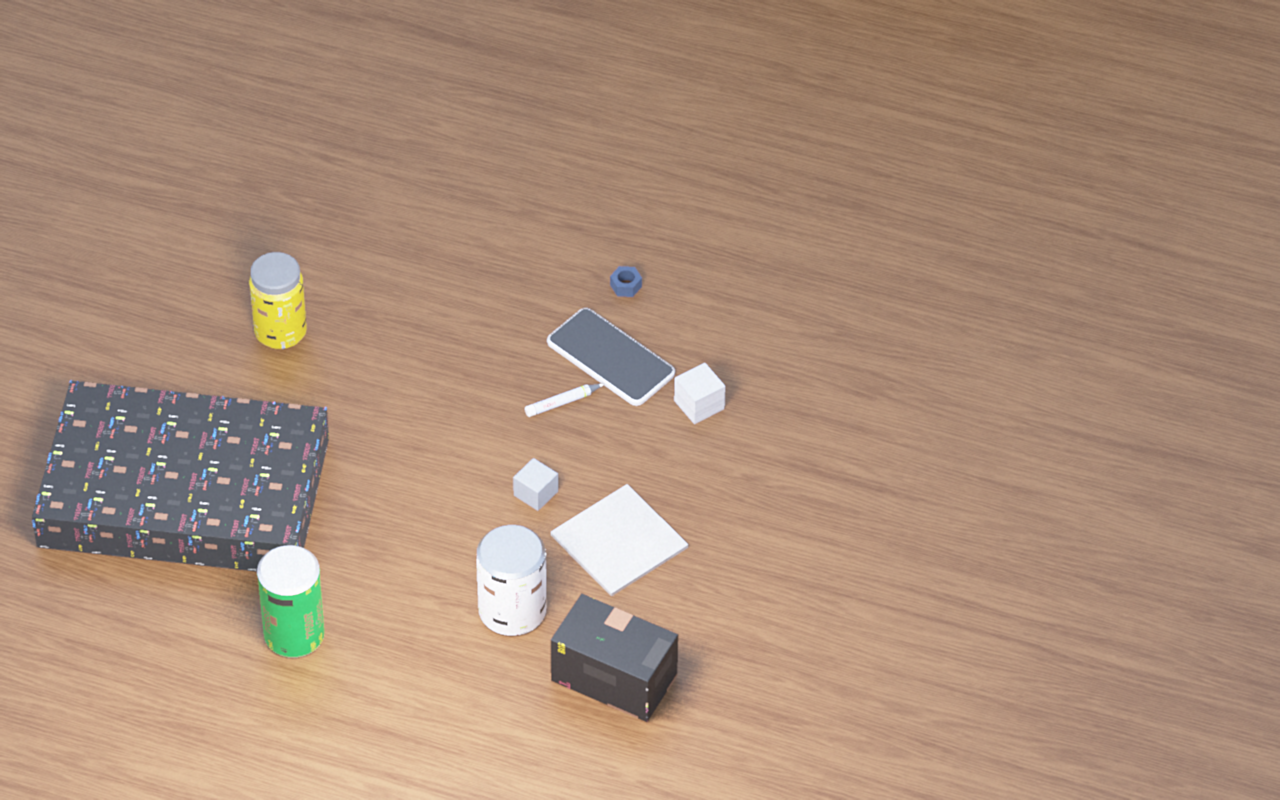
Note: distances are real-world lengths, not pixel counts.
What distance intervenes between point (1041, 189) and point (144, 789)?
52.27 inches

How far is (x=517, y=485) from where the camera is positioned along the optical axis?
4738 millimetres

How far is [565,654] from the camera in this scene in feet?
14.908

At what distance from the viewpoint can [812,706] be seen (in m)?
4.578

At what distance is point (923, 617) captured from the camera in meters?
4.655

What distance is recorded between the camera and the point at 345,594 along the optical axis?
4.669 m

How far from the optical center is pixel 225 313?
16.165ft

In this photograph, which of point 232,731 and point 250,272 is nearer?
point 232,731

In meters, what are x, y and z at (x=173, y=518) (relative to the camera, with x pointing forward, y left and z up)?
(4.663, 0.513, -0.130)

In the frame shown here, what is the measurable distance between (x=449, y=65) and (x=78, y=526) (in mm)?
846

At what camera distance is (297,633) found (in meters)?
4.577

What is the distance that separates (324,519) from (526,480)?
0.230 meters

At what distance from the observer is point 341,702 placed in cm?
457.7

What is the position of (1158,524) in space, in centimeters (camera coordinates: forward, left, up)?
(474.0, -58.0, -13.9)

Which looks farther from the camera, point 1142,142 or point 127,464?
point 1142,142

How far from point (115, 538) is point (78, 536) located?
4.2 centimetres
